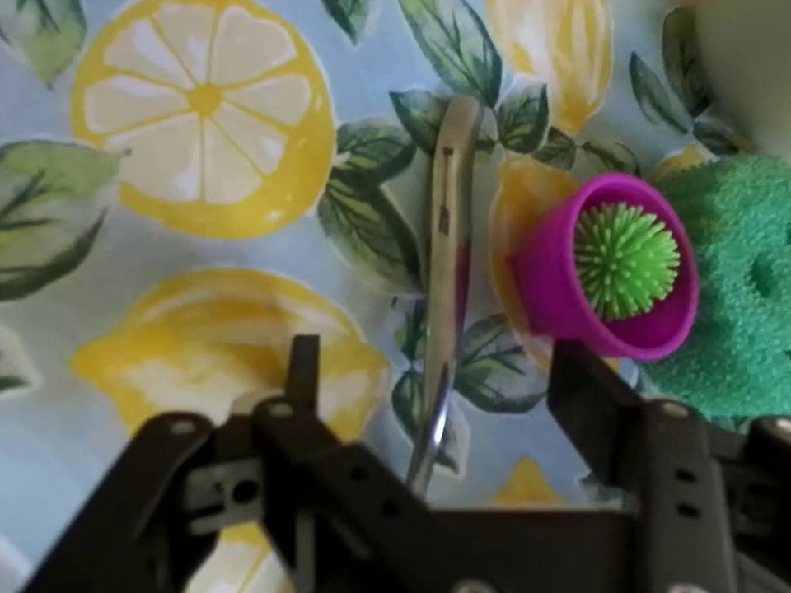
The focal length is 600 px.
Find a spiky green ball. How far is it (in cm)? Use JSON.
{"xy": [627, 263], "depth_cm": 19.0}
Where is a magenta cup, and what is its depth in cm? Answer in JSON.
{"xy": [546, 281], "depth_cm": 18.9}
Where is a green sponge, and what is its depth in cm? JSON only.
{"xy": [748, 289], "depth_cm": 20.0}
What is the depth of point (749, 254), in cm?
20.5
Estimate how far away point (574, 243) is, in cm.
19.5
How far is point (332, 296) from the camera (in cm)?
17.9
